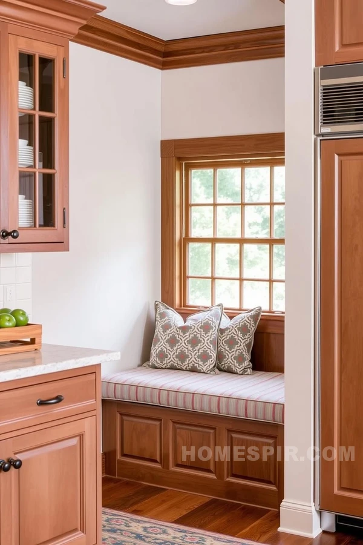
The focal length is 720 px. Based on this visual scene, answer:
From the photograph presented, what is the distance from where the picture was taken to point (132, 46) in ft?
15.4

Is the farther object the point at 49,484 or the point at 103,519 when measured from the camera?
the point at 103,519

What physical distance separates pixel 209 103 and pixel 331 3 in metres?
1.59

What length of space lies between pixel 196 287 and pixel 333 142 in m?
1.97

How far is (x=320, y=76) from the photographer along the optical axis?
135 inches

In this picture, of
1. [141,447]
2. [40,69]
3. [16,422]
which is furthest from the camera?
[141,447]

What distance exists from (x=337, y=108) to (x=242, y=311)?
1.83 metres

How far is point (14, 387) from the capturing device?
272 cm

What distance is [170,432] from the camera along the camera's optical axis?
14.0 feet

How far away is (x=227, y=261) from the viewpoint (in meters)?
4.98

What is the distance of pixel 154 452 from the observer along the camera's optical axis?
14.2 feet

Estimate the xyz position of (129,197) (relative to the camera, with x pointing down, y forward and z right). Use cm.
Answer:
(-51, 480, -35)

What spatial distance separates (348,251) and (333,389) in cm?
67

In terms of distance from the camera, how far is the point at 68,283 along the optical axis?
14.1 ft

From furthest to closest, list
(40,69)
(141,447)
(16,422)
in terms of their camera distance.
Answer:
1. (141,447)
2. (40,69)
3. (16,422)

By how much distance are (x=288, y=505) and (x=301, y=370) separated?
685 millimetres

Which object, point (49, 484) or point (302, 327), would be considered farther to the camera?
point (302, 327)

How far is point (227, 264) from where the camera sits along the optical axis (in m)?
4.99

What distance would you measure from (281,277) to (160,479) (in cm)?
151

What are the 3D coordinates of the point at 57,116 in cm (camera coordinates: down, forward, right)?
(-72, 329, -57)

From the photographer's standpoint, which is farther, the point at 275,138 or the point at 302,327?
the point at 275,138

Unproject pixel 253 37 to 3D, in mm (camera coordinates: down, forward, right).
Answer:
(-1514, 4613, 466)

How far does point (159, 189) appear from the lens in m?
5.10
